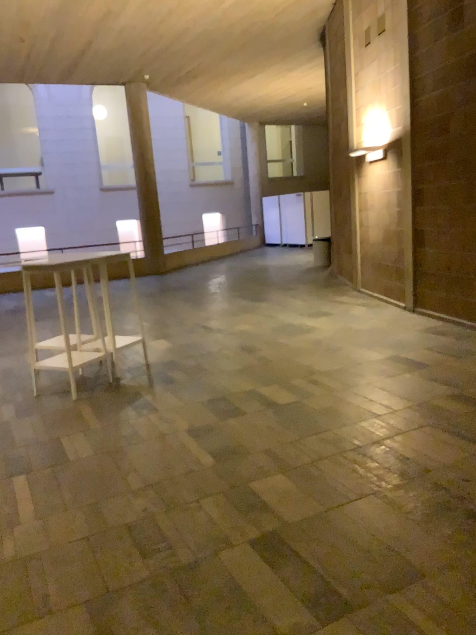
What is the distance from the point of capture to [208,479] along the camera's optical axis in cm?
299

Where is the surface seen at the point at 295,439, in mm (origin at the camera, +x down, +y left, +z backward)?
(826, -374, -3416)

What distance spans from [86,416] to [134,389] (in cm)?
62

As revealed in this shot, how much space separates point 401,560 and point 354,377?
2.38 meters

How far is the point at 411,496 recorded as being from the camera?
2.66m

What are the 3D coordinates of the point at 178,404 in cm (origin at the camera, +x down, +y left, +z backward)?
(74, 46, -420)

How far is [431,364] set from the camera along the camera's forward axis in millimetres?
4656

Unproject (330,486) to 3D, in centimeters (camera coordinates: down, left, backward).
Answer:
(93, -49, -282)

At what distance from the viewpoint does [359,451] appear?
10.4ft

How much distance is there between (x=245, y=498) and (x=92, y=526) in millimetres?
776

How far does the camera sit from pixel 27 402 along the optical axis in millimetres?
4488

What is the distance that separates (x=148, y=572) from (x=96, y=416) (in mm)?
1967

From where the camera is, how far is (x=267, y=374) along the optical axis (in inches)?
187

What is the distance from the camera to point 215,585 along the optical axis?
2.13m

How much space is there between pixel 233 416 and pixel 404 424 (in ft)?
3.90

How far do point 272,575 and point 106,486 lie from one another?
1.21 meters

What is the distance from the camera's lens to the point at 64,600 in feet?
6.97

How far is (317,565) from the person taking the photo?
7.21ft
